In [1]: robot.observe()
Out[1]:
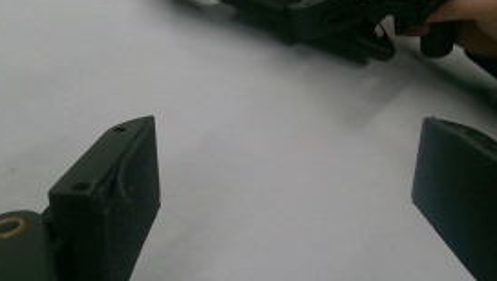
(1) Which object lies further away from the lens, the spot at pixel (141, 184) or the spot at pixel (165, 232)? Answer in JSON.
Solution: {"value": "spot at pixel (165, 232)"}
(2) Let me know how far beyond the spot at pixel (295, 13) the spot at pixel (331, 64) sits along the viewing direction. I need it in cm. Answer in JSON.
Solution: {"value_cm": 3.9}
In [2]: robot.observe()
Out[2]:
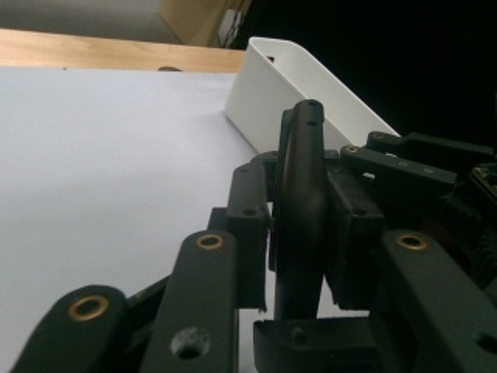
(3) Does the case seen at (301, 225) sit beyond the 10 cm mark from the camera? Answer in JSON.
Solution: {"value": false}
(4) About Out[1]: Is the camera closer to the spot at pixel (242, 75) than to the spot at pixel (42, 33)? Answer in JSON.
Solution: {"value": false}
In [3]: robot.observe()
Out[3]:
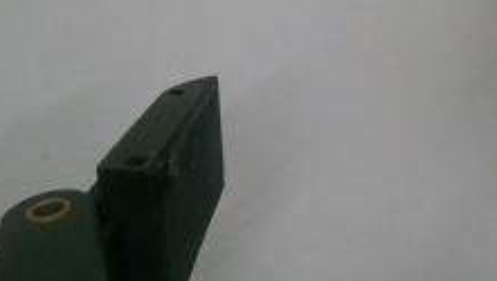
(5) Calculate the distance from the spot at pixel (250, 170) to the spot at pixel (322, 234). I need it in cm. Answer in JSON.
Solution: {"value_cm": 3.3}
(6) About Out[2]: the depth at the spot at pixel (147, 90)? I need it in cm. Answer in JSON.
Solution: {"value_cm": 38.5}
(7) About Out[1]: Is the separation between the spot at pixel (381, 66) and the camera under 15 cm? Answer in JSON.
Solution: {"value": false}
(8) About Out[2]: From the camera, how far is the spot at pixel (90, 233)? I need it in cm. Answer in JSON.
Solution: {"value_cm": 24.4}
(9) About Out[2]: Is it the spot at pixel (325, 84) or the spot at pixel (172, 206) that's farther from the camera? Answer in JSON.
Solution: {"value": "spot at pixel (325, 84)"}
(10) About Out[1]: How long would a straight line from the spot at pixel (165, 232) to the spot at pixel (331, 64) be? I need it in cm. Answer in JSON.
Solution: {"value_cm": 16.6}
